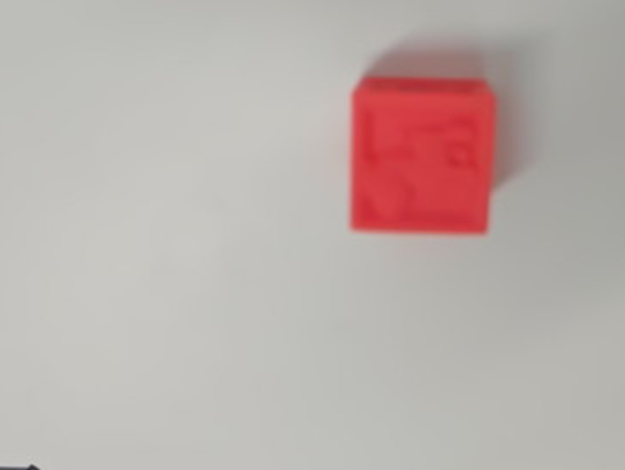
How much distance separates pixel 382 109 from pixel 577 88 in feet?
0.309

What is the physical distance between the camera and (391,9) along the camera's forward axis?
14.40 inches

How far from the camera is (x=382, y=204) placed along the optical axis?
337 mm

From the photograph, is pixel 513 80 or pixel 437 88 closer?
pixel 437 88

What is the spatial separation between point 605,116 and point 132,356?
0.242 m

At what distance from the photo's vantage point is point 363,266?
397 mm

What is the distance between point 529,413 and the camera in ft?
1.332

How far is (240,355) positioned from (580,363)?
160mm

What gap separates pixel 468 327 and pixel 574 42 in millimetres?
135

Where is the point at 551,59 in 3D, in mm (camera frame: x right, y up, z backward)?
(100, 74, -362)

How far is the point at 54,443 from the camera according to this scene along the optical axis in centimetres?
44.0

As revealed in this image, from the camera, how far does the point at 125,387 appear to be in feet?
1.403

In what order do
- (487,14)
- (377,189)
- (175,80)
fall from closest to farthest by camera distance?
(377,189), (487,14), (175,80)

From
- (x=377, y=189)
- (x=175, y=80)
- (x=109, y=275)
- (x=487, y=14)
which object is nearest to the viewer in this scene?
(x=377, y=189)

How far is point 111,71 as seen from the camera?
0.388 meters

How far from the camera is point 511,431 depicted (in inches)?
16.12

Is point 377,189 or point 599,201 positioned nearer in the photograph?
point 377,189

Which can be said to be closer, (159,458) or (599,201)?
(599,201)

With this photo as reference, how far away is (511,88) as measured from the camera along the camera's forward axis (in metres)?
0.368

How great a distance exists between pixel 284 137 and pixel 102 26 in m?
0.087

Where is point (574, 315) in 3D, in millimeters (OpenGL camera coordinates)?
(120, -37, -390)

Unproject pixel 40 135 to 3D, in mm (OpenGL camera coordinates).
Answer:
(-117, 43, -400)

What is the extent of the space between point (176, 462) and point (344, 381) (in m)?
0.093
